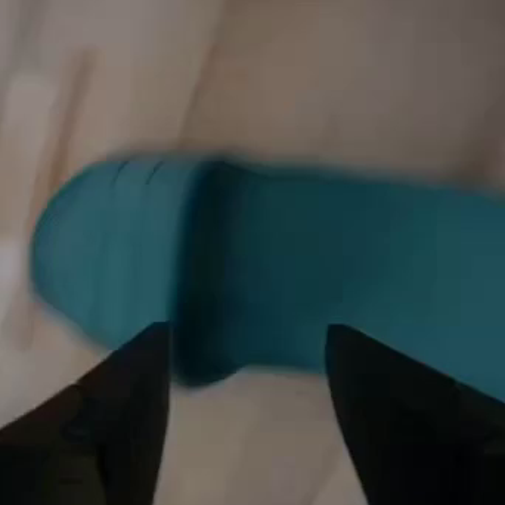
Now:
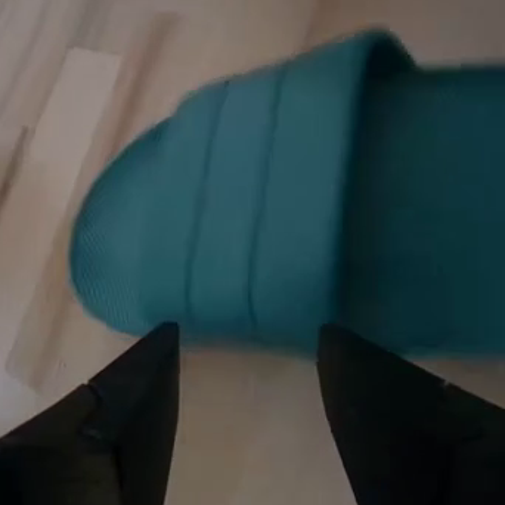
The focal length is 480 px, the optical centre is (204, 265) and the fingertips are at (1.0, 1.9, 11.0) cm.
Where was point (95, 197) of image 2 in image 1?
[44, 222]
